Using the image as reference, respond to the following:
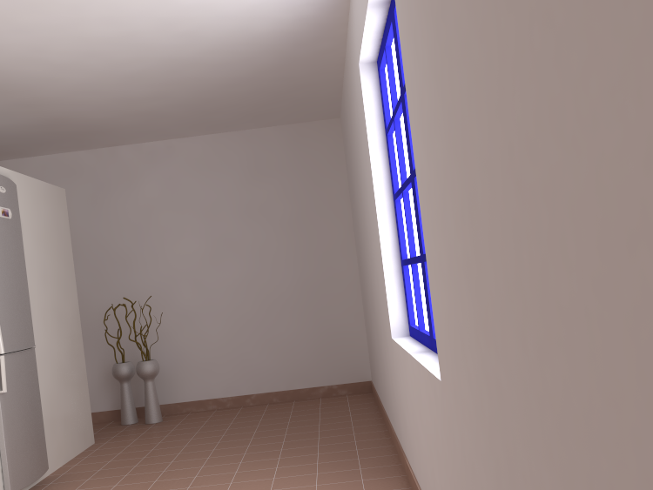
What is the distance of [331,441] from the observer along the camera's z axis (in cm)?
498

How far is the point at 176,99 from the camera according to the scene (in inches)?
224

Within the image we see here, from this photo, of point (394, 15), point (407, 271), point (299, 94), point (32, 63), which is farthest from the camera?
point (299, 94)

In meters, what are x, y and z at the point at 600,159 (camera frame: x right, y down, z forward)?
(0.29, -0.09, 0.83)

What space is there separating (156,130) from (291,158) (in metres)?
1.24

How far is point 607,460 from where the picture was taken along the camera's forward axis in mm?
905

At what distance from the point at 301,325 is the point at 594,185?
20.3 ft

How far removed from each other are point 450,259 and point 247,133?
5401mm

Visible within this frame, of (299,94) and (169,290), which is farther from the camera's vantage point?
(169,290)

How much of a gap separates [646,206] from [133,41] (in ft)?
13.1

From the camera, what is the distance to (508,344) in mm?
1345

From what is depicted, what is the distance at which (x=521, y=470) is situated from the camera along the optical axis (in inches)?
53.4

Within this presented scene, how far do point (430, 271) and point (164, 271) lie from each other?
5093mm

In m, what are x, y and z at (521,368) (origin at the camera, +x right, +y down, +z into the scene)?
(0.32, 0.20, 1.27)

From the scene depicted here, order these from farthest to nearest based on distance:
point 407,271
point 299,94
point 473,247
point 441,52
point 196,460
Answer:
point 299,94 → point 196,460 → point 407,271 → point 441,52 → point 473,247

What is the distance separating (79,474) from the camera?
15.8 feet

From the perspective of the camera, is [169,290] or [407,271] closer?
[407,271]

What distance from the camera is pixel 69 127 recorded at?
611 cm

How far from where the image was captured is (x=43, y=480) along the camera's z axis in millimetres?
4756

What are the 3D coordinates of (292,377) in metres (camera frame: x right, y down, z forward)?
(-0.30, 1.20, 6.96)

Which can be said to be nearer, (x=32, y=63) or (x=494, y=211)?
(x=494, y=211)

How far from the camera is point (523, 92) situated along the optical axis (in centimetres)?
109

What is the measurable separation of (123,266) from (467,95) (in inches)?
235
